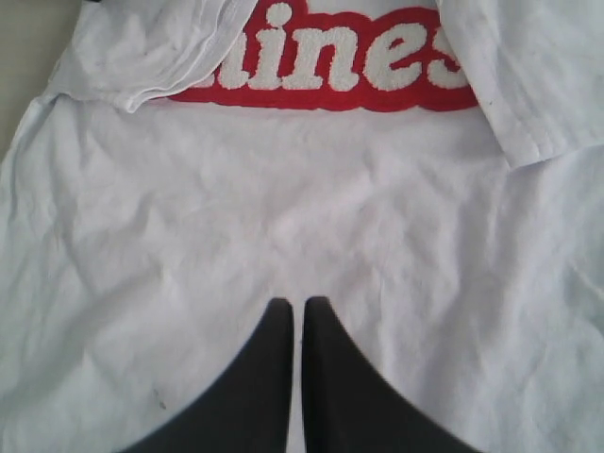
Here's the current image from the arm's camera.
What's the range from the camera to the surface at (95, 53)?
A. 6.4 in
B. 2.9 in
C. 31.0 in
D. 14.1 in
D
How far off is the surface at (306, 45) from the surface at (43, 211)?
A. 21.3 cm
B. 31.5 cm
A
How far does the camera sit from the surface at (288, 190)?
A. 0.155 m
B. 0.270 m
B
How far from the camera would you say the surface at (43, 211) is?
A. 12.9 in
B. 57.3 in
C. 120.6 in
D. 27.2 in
A
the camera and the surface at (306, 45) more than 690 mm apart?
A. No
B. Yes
A
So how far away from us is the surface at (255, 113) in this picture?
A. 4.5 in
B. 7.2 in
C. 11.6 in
C
